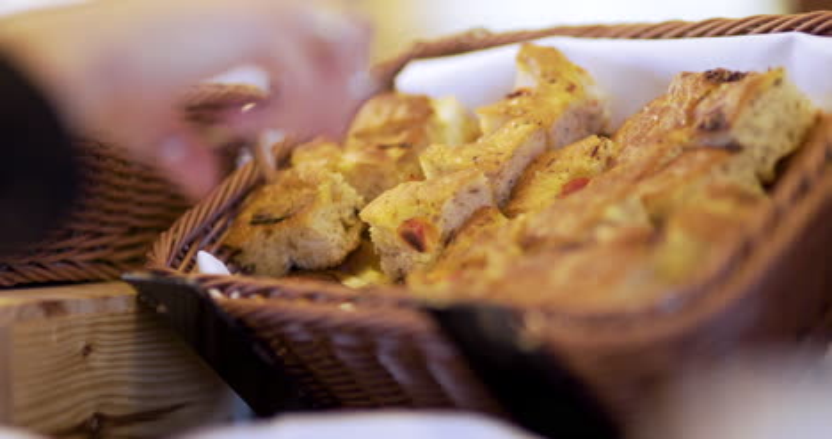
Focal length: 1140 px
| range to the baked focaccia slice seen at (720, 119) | 53 centimetres. |
